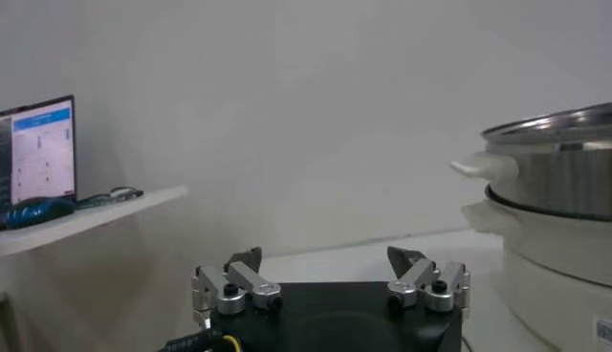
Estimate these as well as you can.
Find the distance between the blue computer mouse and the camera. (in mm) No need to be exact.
448 mm.
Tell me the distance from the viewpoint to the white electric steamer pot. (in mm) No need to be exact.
271 mm.
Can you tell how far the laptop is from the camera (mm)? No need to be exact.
723 mm.
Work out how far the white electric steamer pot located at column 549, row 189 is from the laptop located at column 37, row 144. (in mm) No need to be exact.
958 mm.
